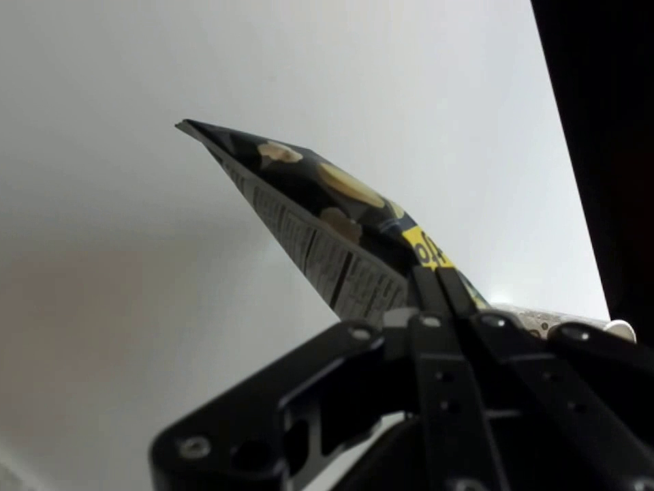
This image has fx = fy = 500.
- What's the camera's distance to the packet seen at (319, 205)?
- 18.4 centimetres
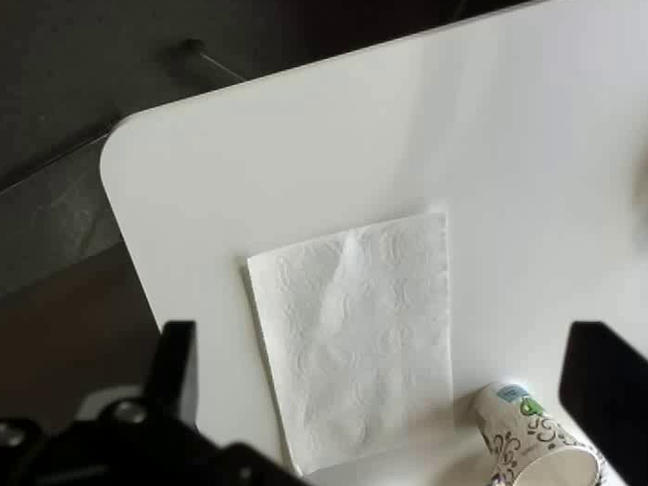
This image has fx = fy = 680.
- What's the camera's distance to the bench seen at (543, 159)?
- 61.4 centimetres
